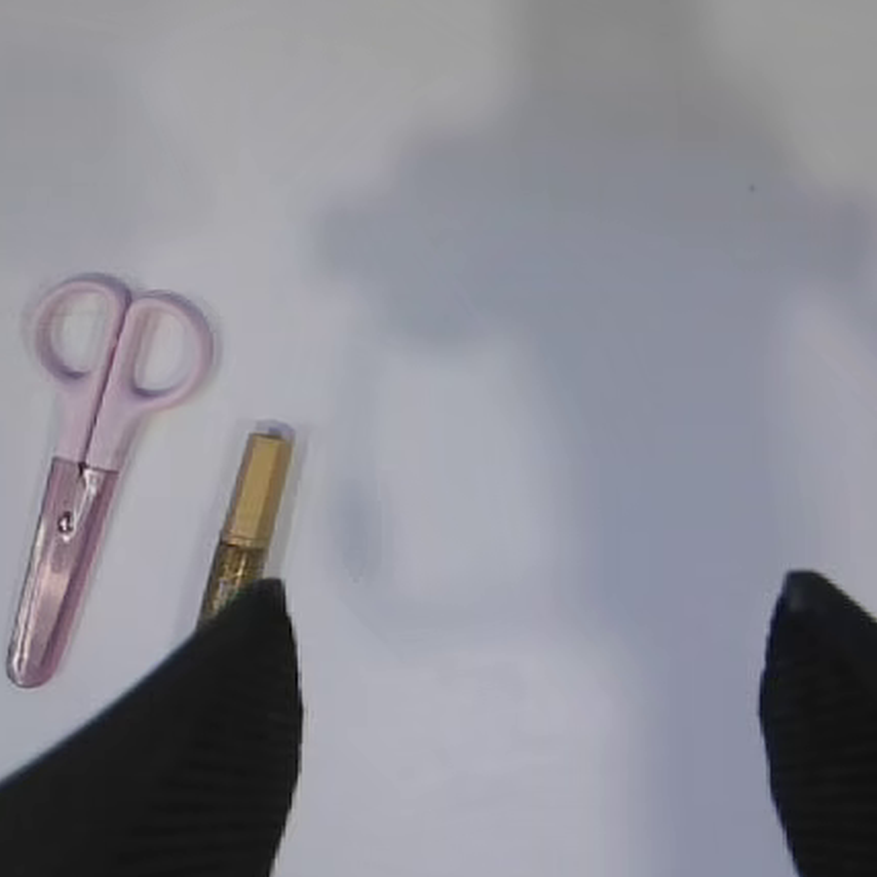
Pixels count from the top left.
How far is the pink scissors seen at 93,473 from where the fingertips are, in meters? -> 0.222m
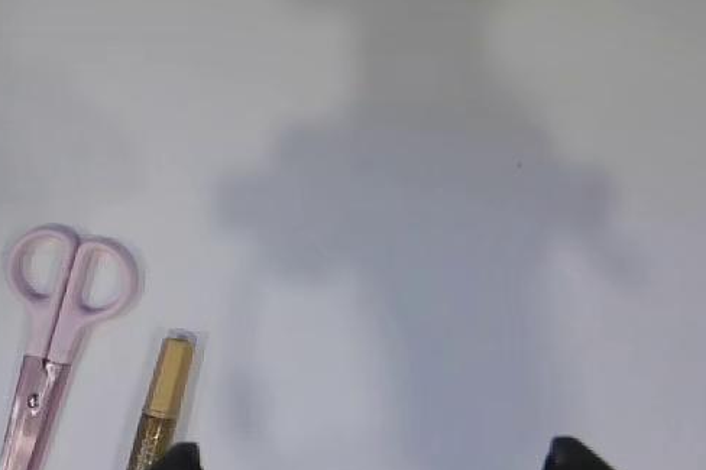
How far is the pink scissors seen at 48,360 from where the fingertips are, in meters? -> 0.224m
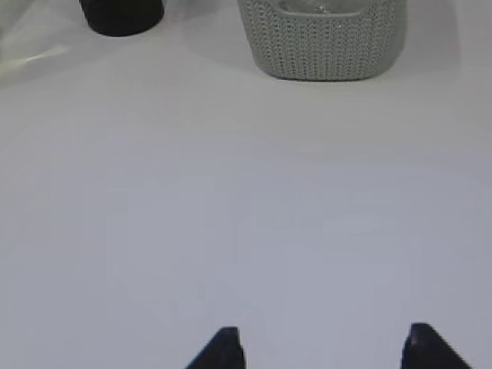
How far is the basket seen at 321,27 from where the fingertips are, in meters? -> 0.386m
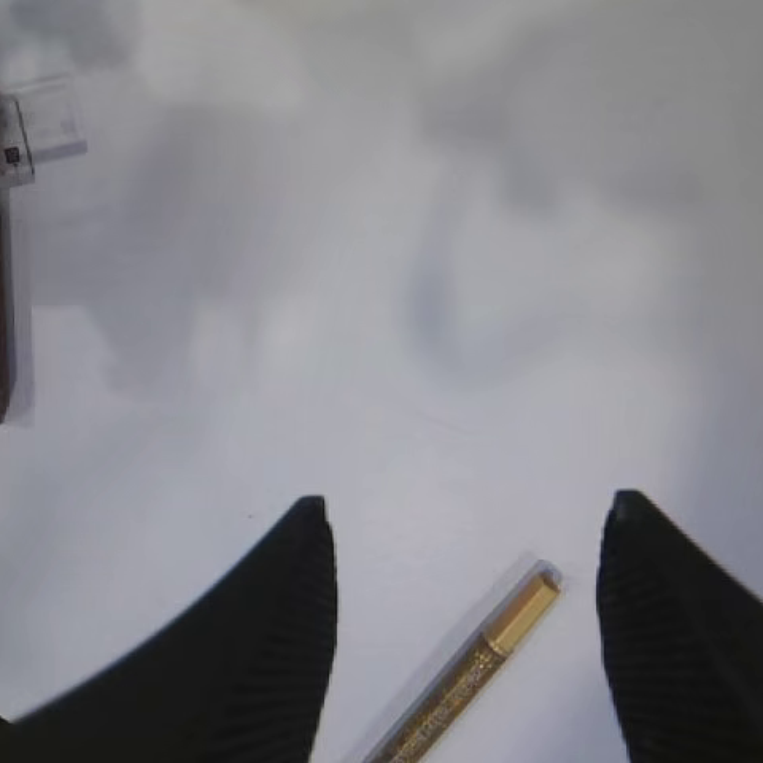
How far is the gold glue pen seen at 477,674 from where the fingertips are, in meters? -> 0.208m
